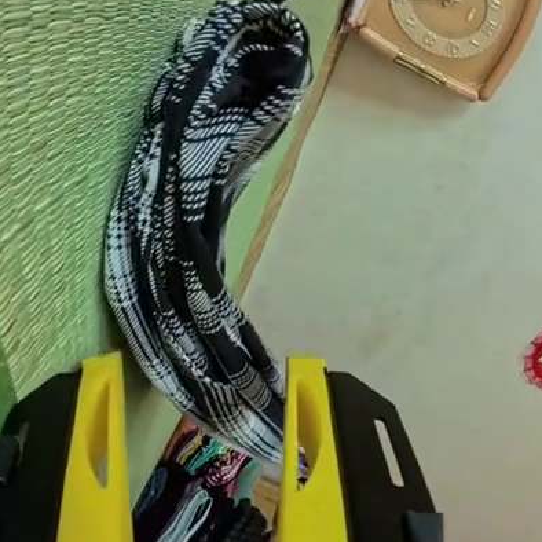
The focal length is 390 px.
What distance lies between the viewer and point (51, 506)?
0.059 meters

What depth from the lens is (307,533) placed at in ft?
0.207

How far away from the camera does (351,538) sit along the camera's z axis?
6.3cm

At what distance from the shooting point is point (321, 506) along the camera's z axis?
2.72 inches

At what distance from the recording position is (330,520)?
0.217 feet

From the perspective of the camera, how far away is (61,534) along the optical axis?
2.12 inches
